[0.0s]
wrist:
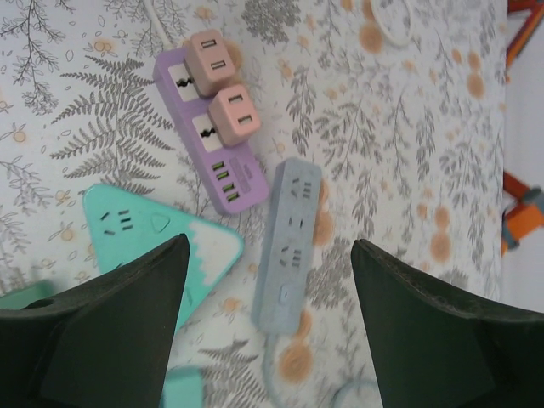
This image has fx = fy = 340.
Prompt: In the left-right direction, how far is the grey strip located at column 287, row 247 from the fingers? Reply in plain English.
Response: 15mm to the right.

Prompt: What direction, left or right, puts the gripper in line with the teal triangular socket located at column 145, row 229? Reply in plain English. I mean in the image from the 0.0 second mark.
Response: The answer is left.

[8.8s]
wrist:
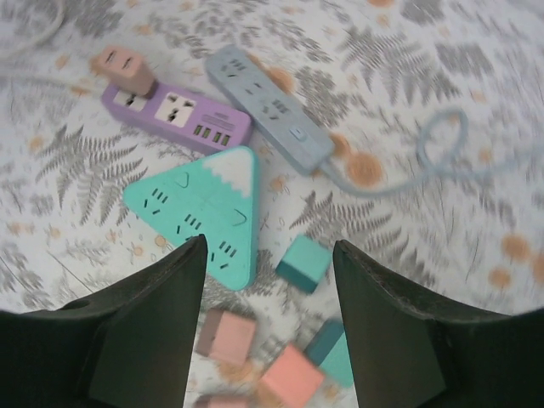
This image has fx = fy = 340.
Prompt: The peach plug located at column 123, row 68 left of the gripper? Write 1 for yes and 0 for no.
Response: 1

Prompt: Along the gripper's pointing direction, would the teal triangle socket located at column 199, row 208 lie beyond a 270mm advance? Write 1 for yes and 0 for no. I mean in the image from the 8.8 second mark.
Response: 0

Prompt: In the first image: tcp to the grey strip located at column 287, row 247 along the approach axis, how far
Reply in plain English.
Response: 99mm.

